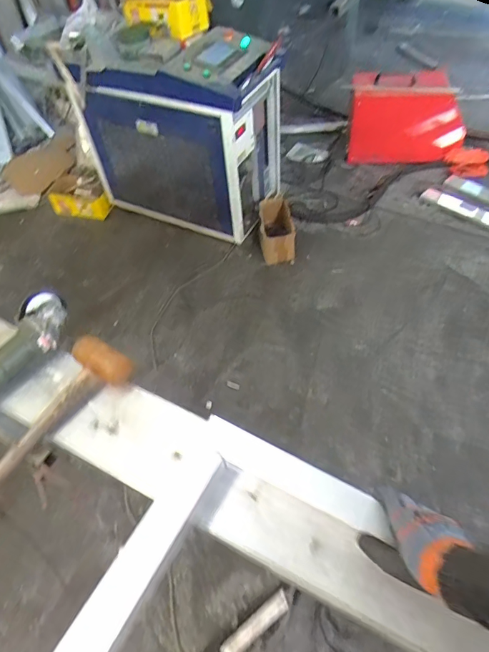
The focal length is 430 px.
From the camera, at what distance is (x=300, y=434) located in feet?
4.489

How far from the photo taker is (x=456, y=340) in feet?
5.135

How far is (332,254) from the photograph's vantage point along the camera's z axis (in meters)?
1.834

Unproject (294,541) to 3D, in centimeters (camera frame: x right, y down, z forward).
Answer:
(7.1, 30.9, 62.2)

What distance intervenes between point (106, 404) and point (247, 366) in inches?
32.05

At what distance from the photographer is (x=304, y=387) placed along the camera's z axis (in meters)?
1.480

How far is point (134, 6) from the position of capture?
1.486 metres

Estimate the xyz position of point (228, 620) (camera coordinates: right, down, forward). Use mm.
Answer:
(-41, 745, 1097)

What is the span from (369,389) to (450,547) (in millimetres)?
972

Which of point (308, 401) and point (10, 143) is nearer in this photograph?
point (308, 401)

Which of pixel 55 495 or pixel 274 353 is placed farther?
pixel 274 353

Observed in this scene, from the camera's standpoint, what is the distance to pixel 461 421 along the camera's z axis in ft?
4.521

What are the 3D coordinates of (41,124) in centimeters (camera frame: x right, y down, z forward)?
(-111.2, -110.8, 238.3)

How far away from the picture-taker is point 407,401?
4.665 feet

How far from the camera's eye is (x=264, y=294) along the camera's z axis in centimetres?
173.5

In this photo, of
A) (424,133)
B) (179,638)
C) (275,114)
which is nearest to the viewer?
(179,638)

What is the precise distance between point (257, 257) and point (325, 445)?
82.5 centimetres

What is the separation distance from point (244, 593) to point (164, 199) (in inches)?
57.13

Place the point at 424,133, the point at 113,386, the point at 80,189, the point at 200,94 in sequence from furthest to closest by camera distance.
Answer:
the point at 424,133 → the point at 80,189 → the point at 200,94 → the point at 113,386

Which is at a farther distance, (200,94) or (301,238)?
(301,238)

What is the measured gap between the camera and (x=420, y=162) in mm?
2314

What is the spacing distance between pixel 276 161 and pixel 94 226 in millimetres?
848

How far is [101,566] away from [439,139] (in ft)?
8.128
